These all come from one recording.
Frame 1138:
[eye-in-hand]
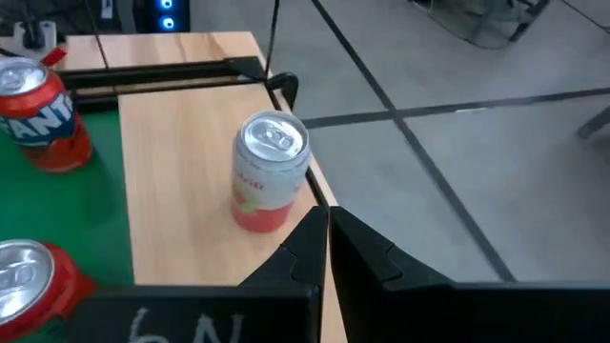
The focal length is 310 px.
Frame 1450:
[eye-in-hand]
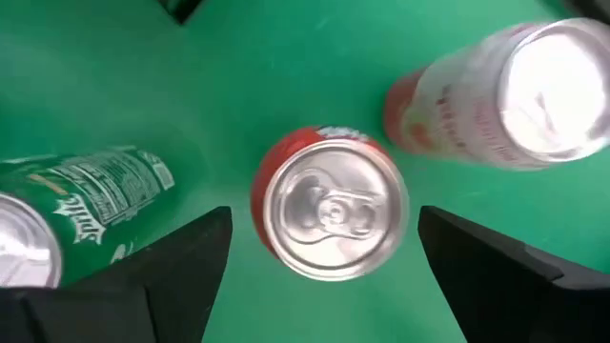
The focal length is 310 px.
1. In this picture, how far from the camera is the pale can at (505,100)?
It's about 11.9 cm away.
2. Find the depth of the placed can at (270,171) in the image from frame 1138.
The depth is 23.7 cm.
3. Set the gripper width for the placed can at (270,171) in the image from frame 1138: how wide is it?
Something like 6.0 cm.
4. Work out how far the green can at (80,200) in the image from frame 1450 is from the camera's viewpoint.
It's about 11.8 cm away.
